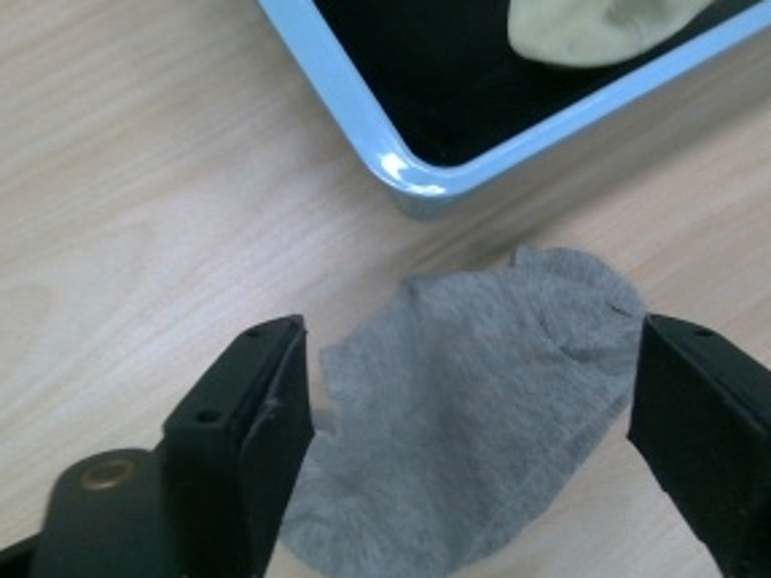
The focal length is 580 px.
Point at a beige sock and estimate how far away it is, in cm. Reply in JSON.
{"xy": [573, 30], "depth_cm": 20.2}
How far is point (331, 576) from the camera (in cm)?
20.4
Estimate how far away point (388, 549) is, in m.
0.206
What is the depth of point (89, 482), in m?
0.064
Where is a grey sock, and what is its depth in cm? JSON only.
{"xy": [482, 377], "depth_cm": 20.8}
